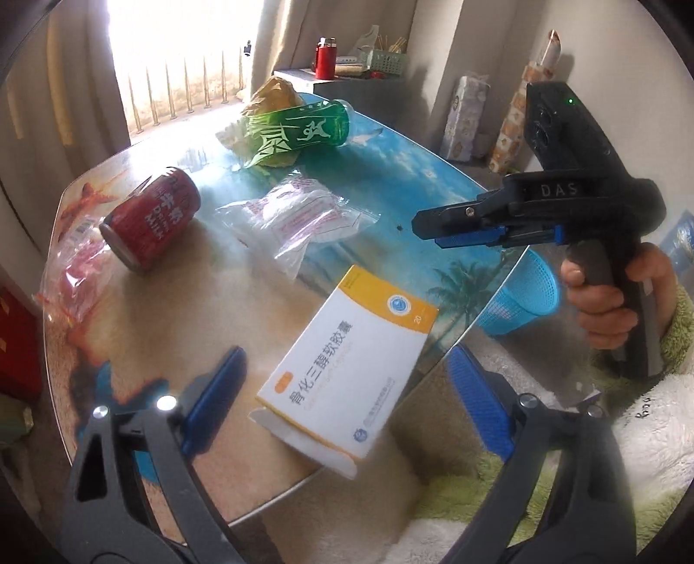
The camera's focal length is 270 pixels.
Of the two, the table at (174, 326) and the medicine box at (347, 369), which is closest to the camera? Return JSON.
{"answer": "medicine box"}
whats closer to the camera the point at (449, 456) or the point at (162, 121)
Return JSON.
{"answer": "point at (449, 456)"}
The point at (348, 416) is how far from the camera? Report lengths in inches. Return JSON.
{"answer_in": 5.0}
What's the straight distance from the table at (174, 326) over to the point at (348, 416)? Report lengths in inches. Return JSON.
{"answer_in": 5.8}
